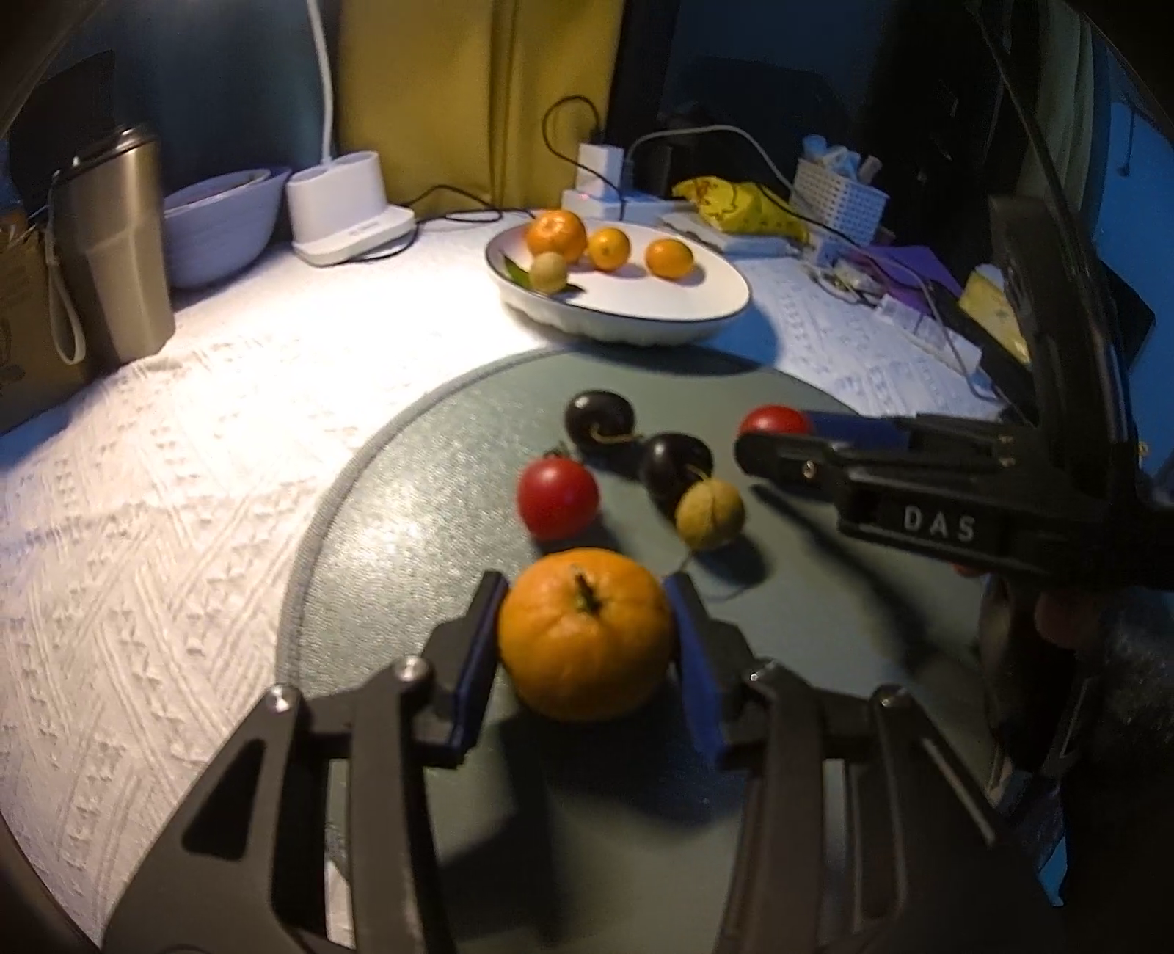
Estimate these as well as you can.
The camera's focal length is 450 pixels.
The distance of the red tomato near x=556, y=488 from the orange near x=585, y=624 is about 58mm.
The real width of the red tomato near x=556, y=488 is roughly 26mm.
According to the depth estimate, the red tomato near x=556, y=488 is 139mm from the camera.
